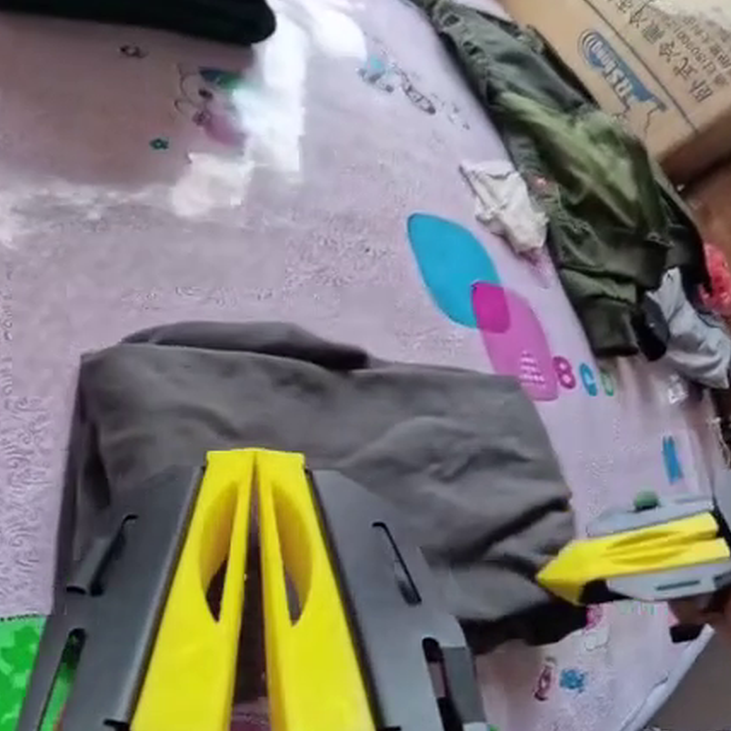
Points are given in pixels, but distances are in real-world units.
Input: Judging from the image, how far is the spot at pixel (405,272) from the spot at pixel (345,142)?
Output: 178 mm.
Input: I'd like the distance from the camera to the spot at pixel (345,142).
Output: 543 mm.
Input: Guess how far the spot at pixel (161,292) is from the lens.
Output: 318 mm.
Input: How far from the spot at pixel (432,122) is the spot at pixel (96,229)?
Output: 574 mm.
